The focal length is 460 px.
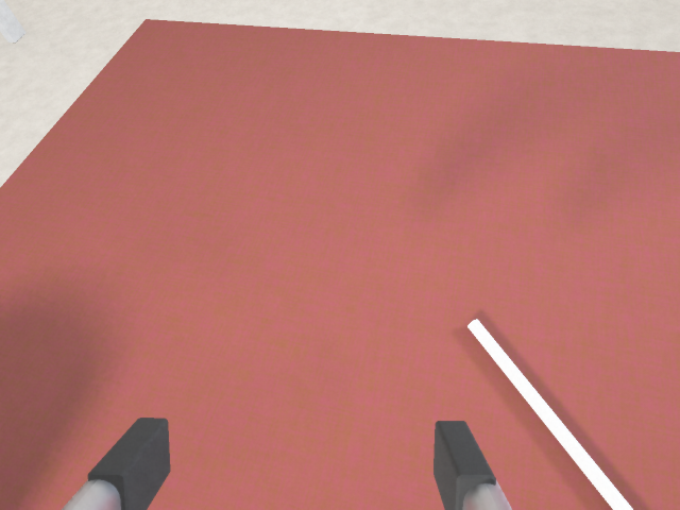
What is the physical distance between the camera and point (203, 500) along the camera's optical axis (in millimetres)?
206

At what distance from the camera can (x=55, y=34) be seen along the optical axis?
2.300m

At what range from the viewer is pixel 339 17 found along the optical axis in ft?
7.032

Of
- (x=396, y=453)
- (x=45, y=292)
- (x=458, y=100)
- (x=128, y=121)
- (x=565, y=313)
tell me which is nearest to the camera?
(x=396, y=453)

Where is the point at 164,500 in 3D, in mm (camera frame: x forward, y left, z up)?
(208, 79, -111)

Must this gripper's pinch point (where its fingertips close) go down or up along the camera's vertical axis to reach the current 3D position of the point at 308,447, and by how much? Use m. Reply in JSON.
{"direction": "down", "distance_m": 0.041}

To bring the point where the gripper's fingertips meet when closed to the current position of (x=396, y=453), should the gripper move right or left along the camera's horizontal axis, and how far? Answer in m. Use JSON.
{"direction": "right", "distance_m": 0.035}

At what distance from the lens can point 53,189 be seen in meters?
0.326

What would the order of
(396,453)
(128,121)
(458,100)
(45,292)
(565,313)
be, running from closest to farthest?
(396,453) < (565,313) < (45,292) < (458,100) < (128,121)

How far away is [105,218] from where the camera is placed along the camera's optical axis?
306mm

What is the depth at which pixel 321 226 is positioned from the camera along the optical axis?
0.286m

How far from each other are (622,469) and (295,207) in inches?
8.51

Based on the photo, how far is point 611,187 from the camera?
0.282m

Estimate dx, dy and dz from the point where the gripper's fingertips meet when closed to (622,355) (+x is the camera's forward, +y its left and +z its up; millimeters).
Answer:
(109, -147, -1)

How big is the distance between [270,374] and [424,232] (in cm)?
12.1

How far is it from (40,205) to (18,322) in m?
0.092

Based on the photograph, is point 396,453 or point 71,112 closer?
point 396,453

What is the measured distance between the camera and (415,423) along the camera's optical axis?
216 millimetres

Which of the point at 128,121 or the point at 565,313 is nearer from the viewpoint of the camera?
the point at 565,313

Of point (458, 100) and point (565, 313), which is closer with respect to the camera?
point (565, 313)

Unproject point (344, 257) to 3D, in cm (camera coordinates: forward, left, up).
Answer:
(27.1, -0.3, -0.2)

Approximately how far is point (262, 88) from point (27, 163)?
0.607ft

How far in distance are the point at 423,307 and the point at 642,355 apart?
10.6 centimetres

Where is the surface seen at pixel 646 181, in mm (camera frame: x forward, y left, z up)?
(282, -187, 45)

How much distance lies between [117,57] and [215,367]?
0.320 metres

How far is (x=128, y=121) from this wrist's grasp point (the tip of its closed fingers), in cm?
32.8

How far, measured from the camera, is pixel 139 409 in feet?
0.761
